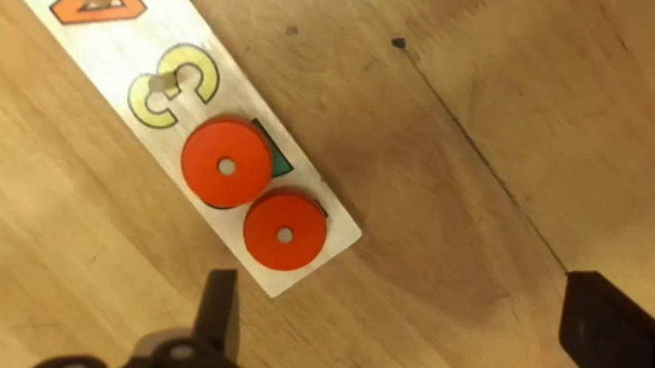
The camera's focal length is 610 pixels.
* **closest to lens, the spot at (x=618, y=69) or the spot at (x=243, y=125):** the spot at (x=243, y=125)
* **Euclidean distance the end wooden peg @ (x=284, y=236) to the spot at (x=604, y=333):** 0.145 metres
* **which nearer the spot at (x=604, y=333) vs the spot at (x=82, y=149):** the spot at (x=604, y=333)
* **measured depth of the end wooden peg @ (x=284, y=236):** 0.261 metres
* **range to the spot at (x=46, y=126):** 0.262 metres
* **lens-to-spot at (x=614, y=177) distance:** 0.294 metres
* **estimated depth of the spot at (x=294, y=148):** 0.272 metres
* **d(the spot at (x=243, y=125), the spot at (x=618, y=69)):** 0.170 metres
